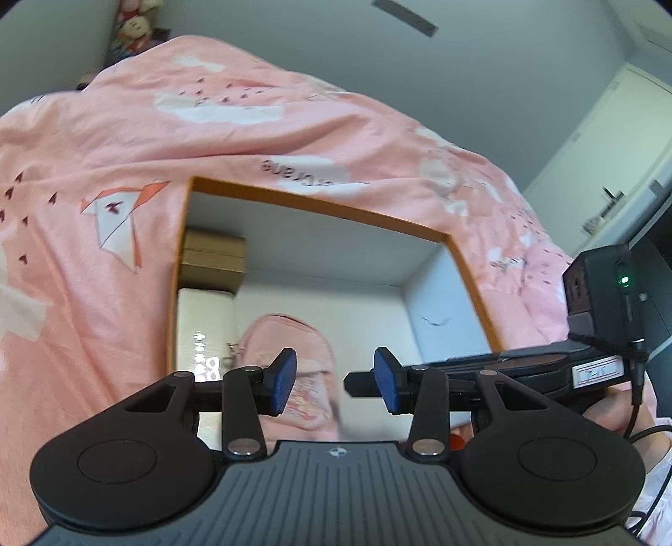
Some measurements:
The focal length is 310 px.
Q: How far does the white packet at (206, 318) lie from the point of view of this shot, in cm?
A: Approximately 25 cm.
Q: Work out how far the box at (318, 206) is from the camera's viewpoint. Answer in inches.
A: Approximately 11 in.
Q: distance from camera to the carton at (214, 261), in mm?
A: Approximately 259 mm.
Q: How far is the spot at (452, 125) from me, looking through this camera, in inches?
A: Approximately 76 in.
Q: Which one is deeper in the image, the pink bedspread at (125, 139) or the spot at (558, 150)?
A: The spot at (558, 150).
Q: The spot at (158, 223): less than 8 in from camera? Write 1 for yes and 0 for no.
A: 0
